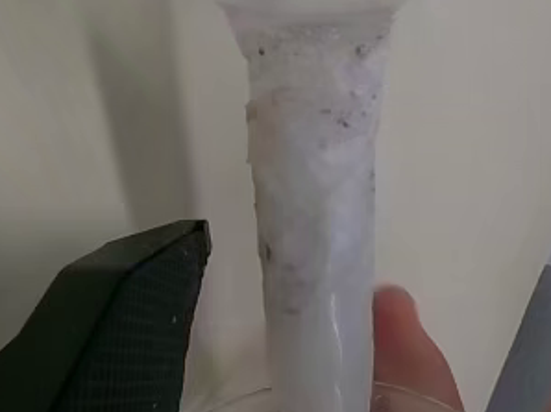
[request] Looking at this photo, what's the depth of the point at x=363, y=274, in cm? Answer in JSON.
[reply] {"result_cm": 9.6}
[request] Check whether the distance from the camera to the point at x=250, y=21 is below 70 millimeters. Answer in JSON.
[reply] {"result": false}
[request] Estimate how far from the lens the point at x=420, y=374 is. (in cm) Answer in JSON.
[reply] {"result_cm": 15.4}
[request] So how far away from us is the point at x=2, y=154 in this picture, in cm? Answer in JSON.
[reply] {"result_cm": 10.2}
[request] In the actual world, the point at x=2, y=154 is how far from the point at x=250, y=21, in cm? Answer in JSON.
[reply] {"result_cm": 4.0}
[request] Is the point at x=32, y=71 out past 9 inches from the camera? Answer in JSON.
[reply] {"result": false}
